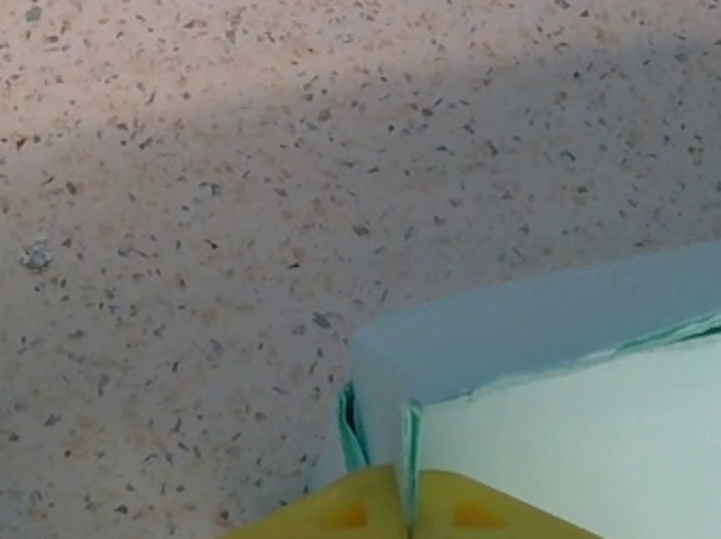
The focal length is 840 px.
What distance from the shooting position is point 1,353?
0.20m

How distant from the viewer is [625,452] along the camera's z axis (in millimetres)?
110

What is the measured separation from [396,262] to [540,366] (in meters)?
0.12

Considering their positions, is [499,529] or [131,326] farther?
[131,326]

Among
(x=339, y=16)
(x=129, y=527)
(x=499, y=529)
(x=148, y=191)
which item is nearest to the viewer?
(x=499, y=529)

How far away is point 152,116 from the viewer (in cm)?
22.5

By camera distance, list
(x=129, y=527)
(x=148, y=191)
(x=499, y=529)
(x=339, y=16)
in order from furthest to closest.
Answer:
(x=339, y=16) → (x=148, y=191) → (x=129, y=527) → (x=499, y=529)

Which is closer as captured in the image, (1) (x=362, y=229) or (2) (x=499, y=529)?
(2) (x=499, y=529)

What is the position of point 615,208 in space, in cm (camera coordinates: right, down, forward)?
(7.2, -1.7, 23.0)

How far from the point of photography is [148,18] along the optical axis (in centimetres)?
23.4

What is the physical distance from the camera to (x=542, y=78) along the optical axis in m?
0.24

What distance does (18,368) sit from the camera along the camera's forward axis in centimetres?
20.3

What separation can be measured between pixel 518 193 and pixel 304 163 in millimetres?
59

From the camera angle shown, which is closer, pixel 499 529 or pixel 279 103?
pixel 499 529

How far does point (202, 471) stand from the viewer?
200 mm

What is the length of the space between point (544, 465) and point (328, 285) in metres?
0.11

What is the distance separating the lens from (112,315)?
209 millimetres

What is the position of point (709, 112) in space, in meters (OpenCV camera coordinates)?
(0.105, -0.047, 0.242)

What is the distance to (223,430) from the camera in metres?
0.20

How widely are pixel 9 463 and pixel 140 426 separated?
0.03m

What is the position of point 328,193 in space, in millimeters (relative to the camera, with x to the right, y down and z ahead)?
(-8, -21, 224)

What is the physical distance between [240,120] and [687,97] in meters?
0.13

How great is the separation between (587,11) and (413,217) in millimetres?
89
